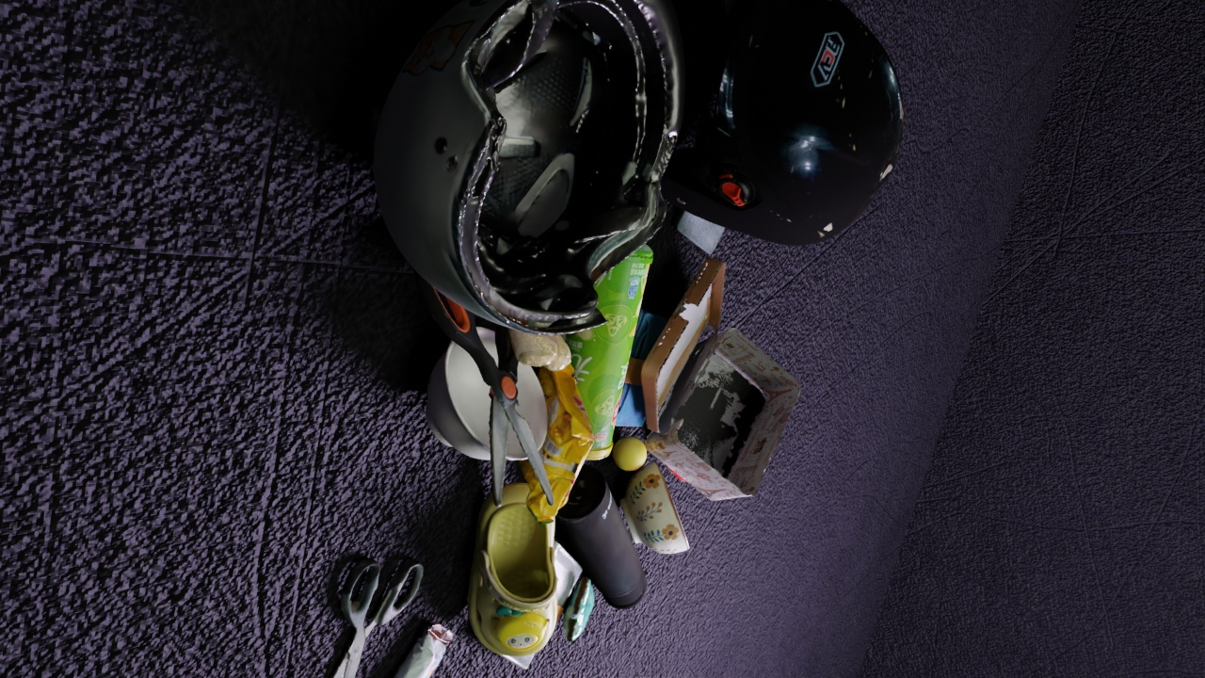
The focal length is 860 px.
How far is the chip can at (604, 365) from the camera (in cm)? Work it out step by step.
Opposite edges: (642, 245), (594, 460)
Actual size across the view ≈ 21.8 cm
Apparent size = √((642 - 594)² + (460 - 245)²) = 220 px
Distance from the camera = focal length × actual size / apparent size = 860 × 21.8 / 220 = 85.2 cm
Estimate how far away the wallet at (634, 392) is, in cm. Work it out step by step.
Opposite edges: (654, 313), (629, 427)
Actual size across the view ≈ 13.1 cm
Apparent size = √((654 - 629)² + (427 - 313)²) = 117 px
Distance from the camera = focal length × actual size / apparent size = 860 × 13.1 / 117 = 96.3 cm
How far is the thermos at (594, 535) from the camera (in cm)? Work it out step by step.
Opposite edges: (577, 477), (638, 601)
Actual size across the view ≈ 16.2 cm
Apparent size = √((638 - 577)² + (601 - 477)²) = 138 px
Distance from the camera = focal length × actual size / apparent size = 860 × 16.2 / 138 = 101.0 cm
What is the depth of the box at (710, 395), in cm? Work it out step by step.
Opposite edges: (707, 260), (722, 500)
Actual size across the view ≈ 28.4 cm
Apparent size = √((722 - 707)² + (500 - 260)²) = 240 px
Distance from the camera = focal length × actual size / apparent size = 860 × 28.4 / 240 = 101.8 cm
